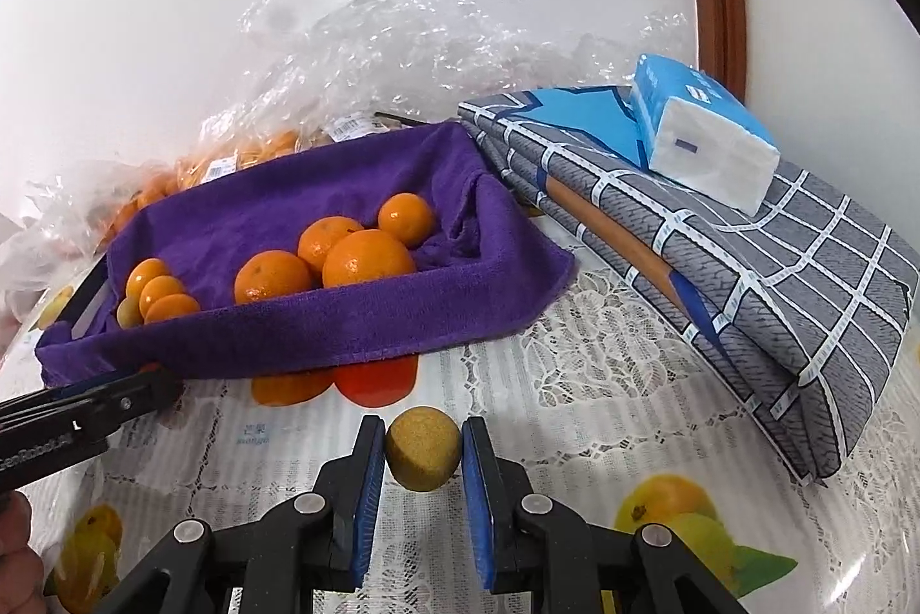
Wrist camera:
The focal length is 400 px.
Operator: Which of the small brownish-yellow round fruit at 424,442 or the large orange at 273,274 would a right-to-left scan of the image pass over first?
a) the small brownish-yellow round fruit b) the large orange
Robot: a
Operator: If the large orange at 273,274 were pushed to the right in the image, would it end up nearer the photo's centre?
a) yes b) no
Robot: a
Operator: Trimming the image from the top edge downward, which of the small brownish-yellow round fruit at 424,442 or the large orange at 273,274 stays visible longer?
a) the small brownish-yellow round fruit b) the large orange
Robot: a
